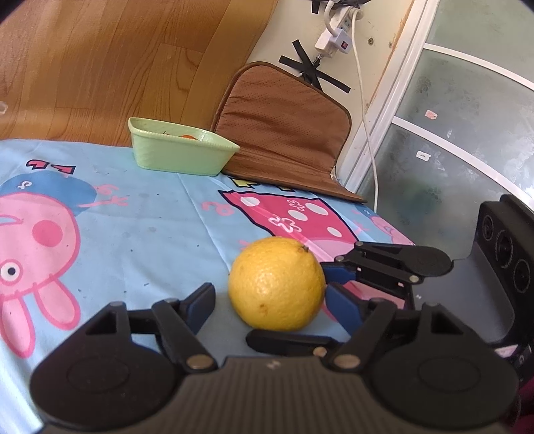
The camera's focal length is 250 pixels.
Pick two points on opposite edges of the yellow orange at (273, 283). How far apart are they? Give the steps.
Physical size ≈ 6.0 cm
Edges: (228, 283), (325, 283)
Size in the image = 325 − 228 = 97 px
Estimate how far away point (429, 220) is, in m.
0.533
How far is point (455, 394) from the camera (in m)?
0.037
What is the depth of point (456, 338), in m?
0.057
